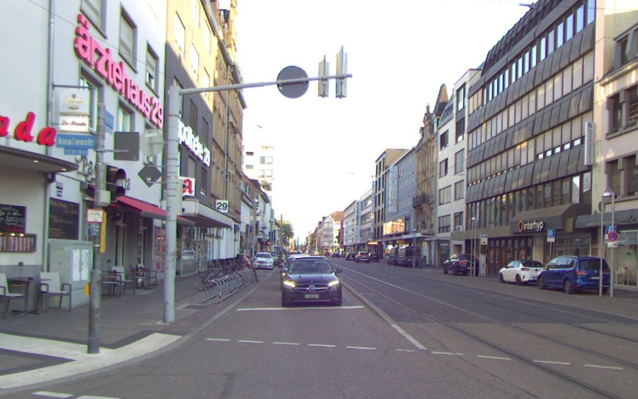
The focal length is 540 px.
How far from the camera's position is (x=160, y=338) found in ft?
32.3

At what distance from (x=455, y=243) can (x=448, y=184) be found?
6491 millimetres

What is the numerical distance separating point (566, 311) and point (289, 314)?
7.73m

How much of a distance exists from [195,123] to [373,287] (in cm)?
1629

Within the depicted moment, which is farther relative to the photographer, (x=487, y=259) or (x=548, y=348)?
(x=487, y=259)

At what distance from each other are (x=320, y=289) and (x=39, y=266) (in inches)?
286

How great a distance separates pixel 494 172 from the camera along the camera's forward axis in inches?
1841

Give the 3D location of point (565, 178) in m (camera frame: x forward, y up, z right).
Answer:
(33.92, 1.26, 15.60)

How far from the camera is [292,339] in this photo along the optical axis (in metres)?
9.69

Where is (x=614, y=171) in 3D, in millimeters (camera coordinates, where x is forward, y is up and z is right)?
(28923, 1431, 15994)

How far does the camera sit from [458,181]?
56970 mm

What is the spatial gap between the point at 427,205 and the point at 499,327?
5916cm

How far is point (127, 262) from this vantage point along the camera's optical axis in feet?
67.0

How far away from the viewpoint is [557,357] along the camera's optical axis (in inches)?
313

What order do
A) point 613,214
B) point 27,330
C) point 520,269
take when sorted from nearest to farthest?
point 27,330 → point 613,214 → point 520,269

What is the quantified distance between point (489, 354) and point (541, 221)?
27.3m

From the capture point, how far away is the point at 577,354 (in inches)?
325

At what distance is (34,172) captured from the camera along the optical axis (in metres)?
13.1

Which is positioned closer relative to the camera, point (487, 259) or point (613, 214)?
point (613, 214)

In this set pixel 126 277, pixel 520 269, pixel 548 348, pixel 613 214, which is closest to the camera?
pixel 548 348

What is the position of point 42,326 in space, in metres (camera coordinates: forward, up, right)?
(10.42, -2.34, -5.31)

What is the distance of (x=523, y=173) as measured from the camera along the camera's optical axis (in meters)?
40.2

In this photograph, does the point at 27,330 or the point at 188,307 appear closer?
the point at 27,330
